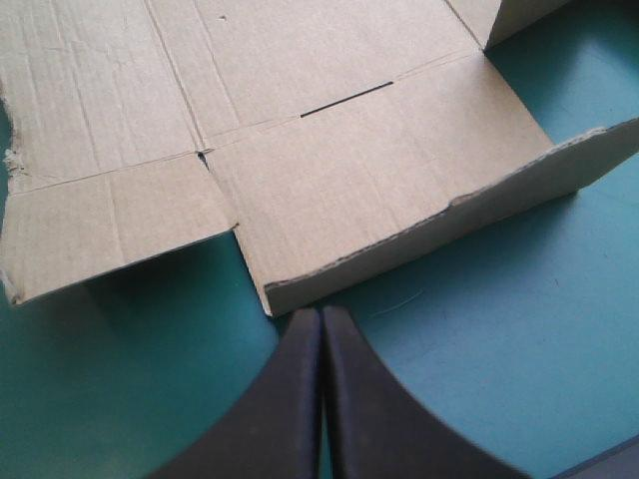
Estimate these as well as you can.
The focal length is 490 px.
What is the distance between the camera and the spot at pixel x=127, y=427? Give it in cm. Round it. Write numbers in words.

twenty-two centimetres

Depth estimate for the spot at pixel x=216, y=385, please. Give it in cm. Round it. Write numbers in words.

twenty-two centimetres

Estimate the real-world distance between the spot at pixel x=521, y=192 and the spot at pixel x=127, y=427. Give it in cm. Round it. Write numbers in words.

twenty centimetres

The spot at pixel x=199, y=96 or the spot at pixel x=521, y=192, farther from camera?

the spot at pixel x=199, y=96

